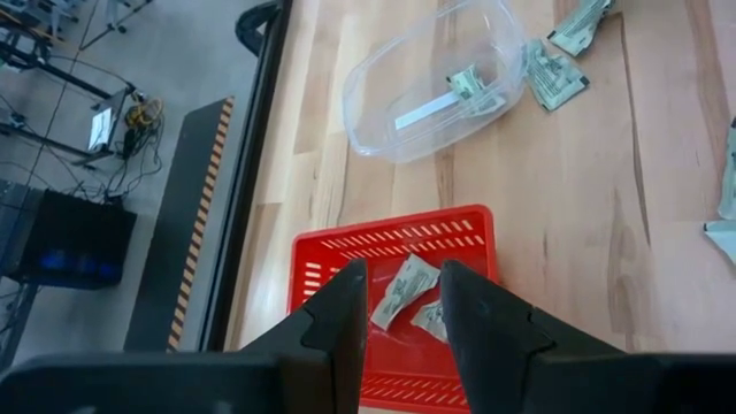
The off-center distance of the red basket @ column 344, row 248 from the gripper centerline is 3.2 cm to the left.
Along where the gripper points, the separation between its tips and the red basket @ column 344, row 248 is 16.6 cm.
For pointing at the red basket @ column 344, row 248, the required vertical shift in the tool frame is down.
